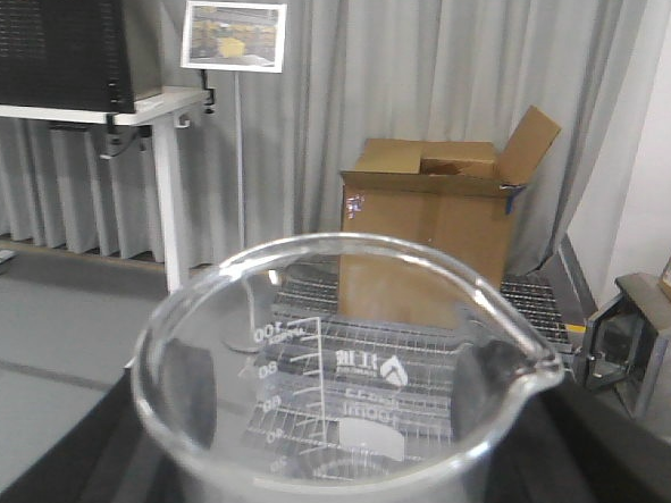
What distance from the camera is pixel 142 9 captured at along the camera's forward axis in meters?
1.62

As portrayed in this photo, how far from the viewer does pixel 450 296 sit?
0.12 meters

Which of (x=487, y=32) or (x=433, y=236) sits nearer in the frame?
(x=433, y=236)

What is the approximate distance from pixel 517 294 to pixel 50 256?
213.0 cm

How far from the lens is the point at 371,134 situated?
227.1 centimetres

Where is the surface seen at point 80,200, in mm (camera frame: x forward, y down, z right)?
(2582, -235, -1170)

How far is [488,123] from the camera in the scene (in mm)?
2162

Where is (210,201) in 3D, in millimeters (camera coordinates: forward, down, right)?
(2395, -214, -534)

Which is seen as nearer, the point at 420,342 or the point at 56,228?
the point at 420,342

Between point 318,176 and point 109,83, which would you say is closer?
point 109,83

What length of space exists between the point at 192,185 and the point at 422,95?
1035 millimetres

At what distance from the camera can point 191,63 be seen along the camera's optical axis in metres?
1.66

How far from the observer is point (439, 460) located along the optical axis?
86mm

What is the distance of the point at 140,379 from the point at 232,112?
2.29 meters

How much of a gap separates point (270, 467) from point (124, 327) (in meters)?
2.20

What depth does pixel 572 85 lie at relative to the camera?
6.436 feet

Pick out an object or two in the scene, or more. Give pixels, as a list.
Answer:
- clear glass beaker [338,376]

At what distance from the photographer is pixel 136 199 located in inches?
99.59
